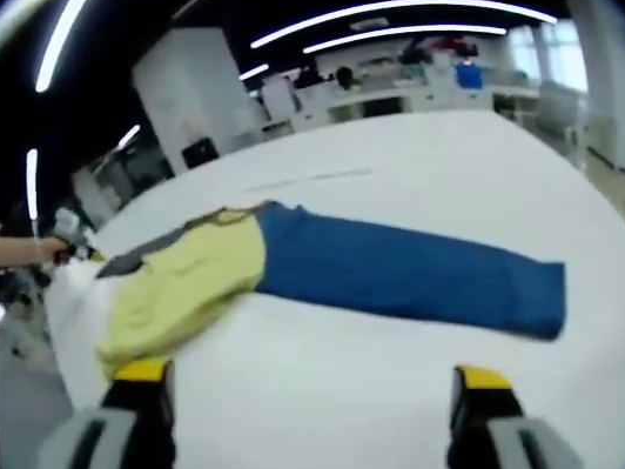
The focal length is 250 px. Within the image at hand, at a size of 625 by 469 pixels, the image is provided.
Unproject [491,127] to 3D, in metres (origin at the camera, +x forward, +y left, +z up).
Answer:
(0.480, -0.473, 0.292)

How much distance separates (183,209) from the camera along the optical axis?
65.3 cm

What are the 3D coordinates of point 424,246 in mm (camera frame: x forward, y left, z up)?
(230, -113, -11)

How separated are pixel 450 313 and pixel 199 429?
224 mm

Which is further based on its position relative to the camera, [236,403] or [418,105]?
[418,105]

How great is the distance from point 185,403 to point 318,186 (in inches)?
15.40

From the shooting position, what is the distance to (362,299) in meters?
0.204

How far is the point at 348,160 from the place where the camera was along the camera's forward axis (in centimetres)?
51.3

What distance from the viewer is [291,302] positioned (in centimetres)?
23.1

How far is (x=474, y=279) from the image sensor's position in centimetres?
17.8

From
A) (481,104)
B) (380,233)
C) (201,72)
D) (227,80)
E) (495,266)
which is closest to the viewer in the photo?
(495,266)

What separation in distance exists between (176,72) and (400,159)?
3.144 meters

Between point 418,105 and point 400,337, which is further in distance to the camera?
point 418,105

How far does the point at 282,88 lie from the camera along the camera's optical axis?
222.7 cm

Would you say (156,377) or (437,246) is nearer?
(156,377)

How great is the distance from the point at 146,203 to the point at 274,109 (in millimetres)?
1802

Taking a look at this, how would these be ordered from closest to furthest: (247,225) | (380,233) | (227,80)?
1. (380,233)
2. (247,225)
3. (227,80)

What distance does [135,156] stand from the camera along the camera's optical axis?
147.23 inches

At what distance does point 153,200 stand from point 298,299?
3.886ft

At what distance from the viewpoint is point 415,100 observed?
1.827m

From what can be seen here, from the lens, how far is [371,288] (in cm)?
21.0

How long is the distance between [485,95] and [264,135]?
2.531m

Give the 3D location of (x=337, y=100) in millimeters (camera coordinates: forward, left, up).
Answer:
(2149, -249, 1315)
